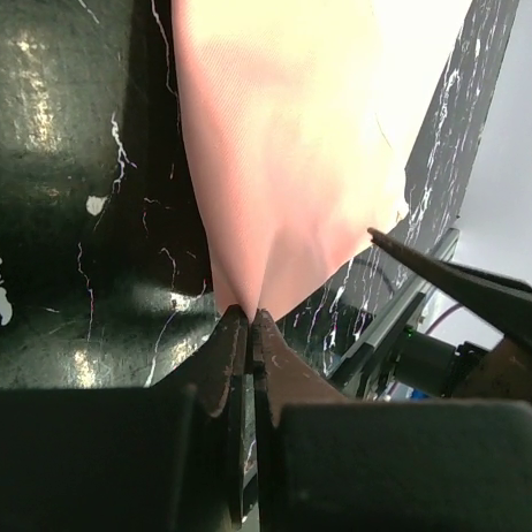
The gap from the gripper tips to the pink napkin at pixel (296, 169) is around 78 millimetres.
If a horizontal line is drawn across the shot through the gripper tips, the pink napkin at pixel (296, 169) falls above it.
